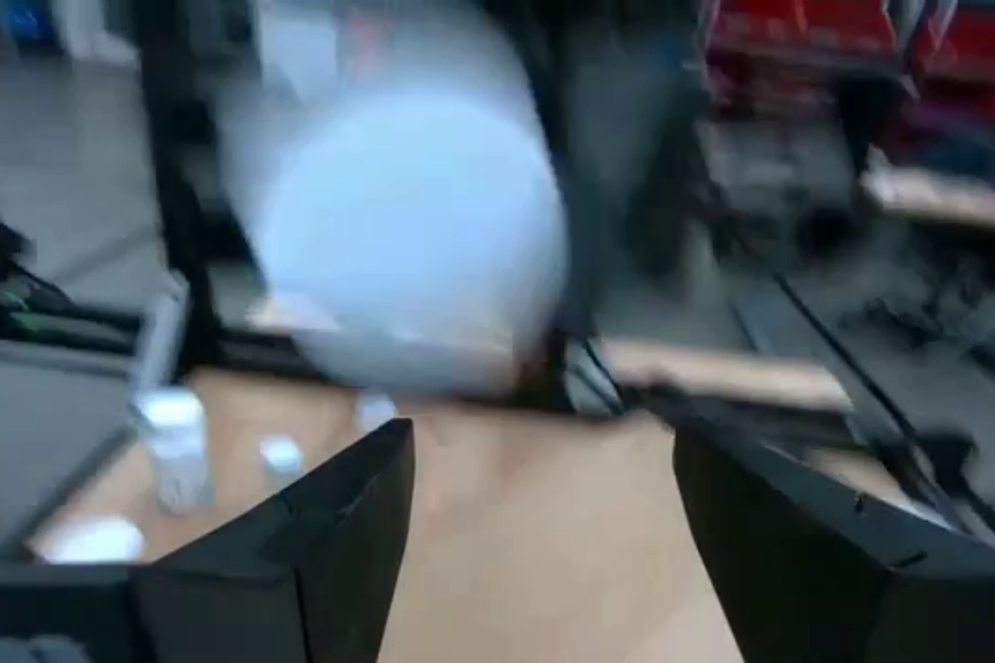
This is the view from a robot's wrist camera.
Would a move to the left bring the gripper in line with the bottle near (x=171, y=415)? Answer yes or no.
yes
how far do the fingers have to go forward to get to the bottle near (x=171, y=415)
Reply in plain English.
29 cm.
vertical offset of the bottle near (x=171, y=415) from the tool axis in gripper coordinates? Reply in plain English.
Move the gripper 15 cm down.
